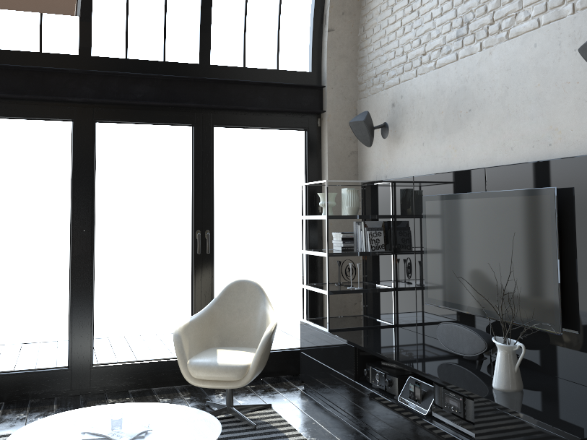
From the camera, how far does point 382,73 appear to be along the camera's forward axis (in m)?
5.50

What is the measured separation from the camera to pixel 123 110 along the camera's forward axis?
5.35 m

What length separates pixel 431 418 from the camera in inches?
144

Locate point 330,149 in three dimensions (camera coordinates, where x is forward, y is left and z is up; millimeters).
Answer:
(5864, -340, 653)

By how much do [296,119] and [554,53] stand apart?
2.74 m

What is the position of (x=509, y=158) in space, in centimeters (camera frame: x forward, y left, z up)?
(395, -134, 38)

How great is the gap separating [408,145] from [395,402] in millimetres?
2059

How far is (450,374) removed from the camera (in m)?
3.58

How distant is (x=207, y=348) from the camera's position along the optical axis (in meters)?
4.84

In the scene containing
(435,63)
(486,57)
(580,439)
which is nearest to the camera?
(580,439)

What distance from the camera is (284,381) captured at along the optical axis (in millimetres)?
5658

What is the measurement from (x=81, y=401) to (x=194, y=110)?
256 cm

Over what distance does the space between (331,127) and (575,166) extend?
112 inches

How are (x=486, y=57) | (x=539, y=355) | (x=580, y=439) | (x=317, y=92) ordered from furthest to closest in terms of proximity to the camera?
(x=317, y=92), (x=486, y=57), (x=539, y=355), (x=580, y=439)

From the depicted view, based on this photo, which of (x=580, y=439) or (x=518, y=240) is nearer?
(x=580, y=439)

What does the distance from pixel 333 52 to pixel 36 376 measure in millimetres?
3755

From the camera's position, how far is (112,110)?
5.32 metres

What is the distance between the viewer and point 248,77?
225 inches

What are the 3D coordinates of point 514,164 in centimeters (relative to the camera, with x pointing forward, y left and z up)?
(377, -130, 33)

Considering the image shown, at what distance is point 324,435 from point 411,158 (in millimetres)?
2162

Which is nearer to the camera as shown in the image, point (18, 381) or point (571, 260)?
point (571, 260)

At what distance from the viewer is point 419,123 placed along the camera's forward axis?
16.1 ft

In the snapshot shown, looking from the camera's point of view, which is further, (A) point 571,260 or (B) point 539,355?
(B) point 539,355
